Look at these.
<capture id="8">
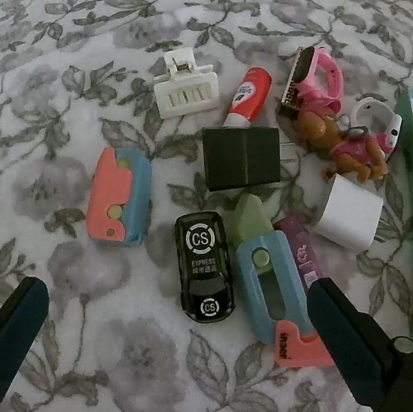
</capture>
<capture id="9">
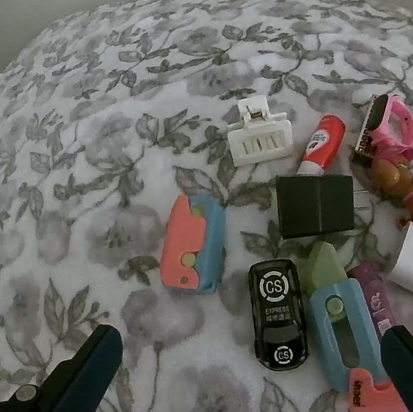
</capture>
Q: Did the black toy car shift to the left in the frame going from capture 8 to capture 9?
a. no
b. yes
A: a.
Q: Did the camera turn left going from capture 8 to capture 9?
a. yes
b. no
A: a.
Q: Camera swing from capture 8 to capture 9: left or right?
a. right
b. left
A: b.
